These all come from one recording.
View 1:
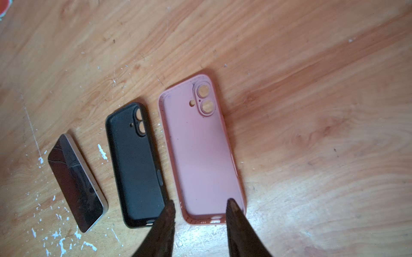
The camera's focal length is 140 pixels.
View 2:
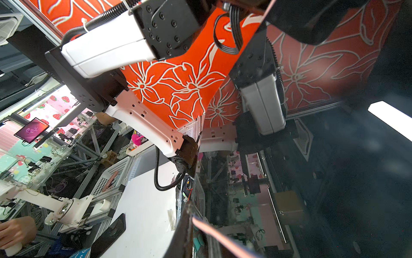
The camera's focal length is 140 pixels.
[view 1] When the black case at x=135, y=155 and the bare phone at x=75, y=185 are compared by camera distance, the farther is the bare phone.
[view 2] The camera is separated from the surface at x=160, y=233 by 44.4 centimeters.
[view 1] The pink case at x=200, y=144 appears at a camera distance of 16.8 centimeters.
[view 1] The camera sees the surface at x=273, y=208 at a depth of 14.0 centimeters.
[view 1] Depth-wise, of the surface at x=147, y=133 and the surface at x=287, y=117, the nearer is the surface at x=287, y=117.
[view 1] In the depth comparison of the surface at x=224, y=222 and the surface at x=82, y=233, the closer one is the surface at x=224, y=222.
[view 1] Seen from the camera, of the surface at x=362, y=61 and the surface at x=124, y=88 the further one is the surface at x=124, y=88.
